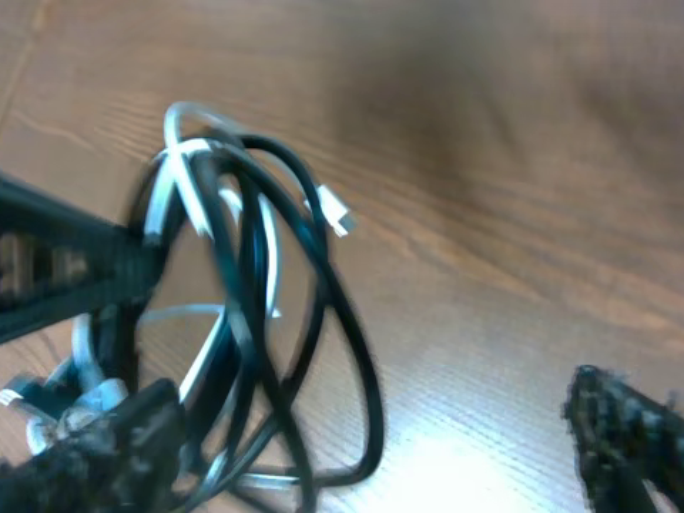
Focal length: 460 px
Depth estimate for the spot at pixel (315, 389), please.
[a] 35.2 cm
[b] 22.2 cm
[a] 35.2 cm
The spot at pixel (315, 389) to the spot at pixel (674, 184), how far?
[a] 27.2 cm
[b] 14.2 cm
[a] 27.2 cm
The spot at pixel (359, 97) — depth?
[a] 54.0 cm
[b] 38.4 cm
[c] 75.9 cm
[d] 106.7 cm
[b] 38.4 cm
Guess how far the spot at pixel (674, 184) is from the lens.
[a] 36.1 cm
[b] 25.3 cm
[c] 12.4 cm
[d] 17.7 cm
[b] 25.3 cm
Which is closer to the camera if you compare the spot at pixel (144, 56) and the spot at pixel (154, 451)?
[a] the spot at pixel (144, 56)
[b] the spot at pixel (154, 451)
[b] the spot at pixel (154, 451)
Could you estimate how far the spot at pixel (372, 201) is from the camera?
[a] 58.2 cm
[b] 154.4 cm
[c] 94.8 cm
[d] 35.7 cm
[d] 35.7 cm
